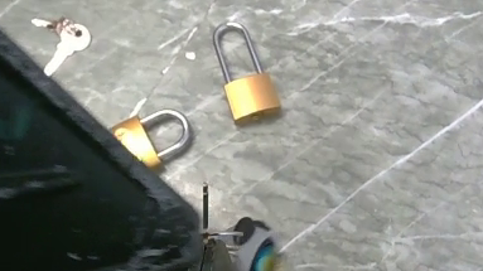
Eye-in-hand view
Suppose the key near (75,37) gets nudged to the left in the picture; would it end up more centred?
No
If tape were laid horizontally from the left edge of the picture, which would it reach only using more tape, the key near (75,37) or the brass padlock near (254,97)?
The brass padlock
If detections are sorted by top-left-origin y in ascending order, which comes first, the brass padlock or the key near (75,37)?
The key
